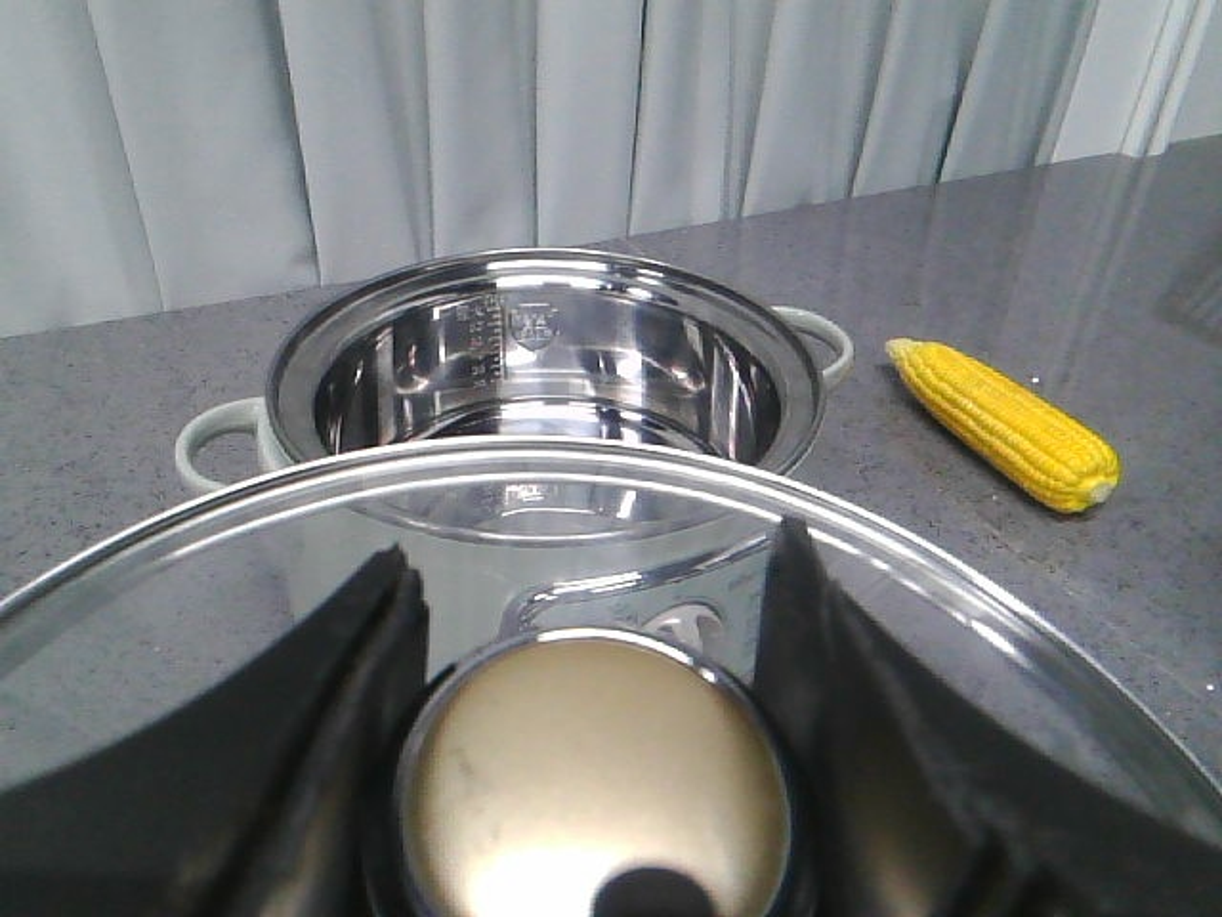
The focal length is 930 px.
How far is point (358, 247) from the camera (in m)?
0.75
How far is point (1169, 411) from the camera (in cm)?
64.9
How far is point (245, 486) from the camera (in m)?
0.18
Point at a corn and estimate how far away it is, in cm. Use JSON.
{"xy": [1058, 459], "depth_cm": 52.8}
